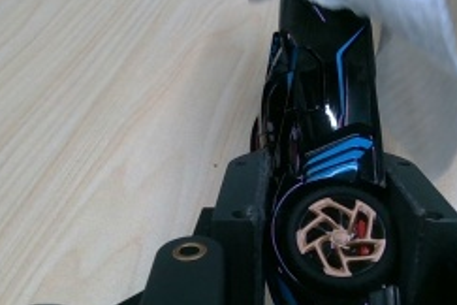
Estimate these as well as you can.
open gripper how much for the wheel near (339, 243)? (in centimeters) Round it. Don't use digits.
Two centimetres
